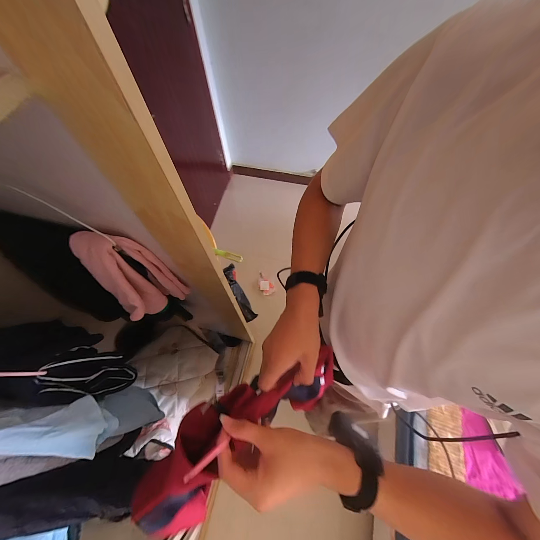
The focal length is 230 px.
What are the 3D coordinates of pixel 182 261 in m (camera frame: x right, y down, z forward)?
(-0.197, -0.019, 0.526)

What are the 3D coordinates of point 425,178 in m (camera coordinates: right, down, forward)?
(0.142, -0.084, 0.214)

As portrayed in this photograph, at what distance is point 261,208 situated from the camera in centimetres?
233.7

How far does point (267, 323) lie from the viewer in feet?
5.103

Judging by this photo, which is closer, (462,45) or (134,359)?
(462,45)

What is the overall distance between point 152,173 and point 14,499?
51.1cm

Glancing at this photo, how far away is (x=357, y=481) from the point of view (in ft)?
0.885

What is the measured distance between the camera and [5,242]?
549 mm

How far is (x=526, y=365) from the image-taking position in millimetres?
186

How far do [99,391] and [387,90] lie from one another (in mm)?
659

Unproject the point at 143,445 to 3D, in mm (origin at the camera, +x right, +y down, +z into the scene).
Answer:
(-509, 705, 935)

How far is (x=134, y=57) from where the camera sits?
33.08 inches

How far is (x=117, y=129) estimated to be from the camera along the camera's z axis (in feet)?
0.795

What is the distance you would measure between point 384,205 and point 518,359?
176mm

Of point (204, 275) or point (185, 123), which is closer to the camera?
point (204, 275)

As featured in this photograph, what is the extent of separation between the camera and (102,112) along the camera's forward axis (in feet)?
0.755

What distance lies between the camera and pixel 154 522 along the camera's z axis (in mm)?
379

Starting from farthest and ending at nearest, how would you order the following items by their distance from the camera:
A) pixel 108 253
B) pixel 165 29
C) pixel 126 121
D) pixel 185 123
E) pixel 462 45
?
1. pixel 185 123
2. pixel 165 29
3. pixel 108 253
4. pixel 126 121
5. pixel 462 45

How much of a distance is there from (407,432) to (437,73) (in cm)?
120.4

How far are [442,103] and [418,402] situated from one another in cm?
49.2

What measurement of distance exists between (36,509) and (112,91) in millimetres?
581

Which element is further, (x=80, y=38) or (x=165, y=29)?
(x=165, y=29)

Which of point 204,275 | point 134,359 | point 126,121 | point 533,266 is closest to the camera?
point 533,266
